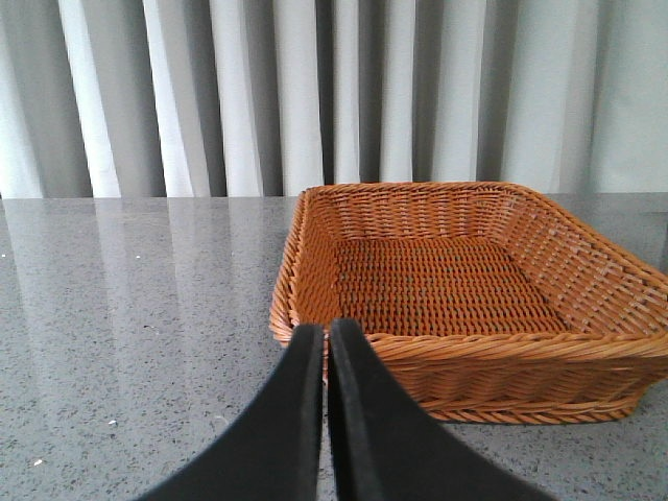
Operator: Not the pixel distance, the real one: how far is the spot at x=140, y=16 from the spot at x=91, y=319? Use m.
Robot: 0.499 metres
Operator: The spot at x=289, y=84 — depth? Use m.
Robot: 0.741 metres
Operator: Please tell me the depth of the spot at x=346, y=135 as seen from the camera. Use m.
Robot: 0.759 metres
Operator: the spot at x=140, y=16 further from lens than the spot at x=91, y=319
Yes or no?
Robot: yes
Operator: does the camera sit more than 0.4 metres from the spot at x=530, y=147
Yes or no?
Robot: yes
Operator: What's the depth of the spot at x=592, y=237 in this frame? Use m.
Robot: 0.394 metres
